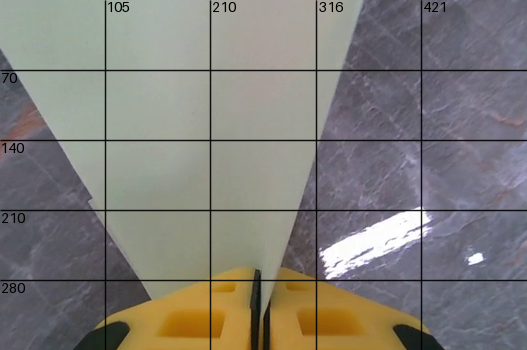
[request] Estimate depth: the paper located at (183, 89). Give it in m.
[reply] 0.088 meters
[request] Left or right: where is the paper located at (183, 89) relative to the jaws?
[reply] left
